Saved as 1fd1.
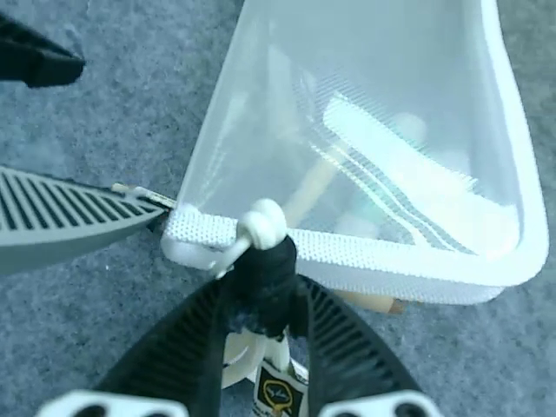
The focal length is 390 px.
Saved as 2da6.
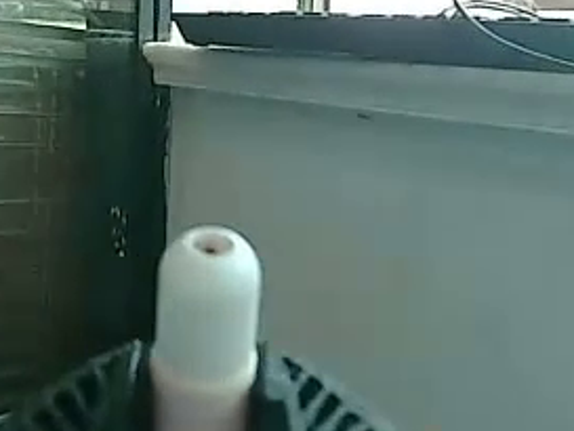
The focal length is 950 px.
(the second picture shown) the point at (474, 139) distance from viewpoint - 55.8 centimetres
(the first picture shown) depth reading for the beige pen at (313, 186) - 18.9 centimetres
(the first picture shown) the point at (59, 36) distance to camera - 21.5 centimetres
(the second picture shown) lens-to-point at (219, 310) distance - 10.9 centimetres
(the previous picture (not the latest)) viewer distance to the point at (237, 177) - 19.1 centimetres
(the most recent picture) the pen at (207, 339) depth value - 11.1 centimetres
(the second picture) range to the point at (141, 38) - 76.7 centimetres
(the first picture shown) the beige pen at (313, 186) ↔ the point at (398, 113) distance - 6.1 centimetres
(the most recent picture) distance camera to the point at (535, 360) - 54.8 centimetres
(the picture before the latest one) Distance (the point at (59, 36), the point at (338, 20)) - 15.7 centimetres
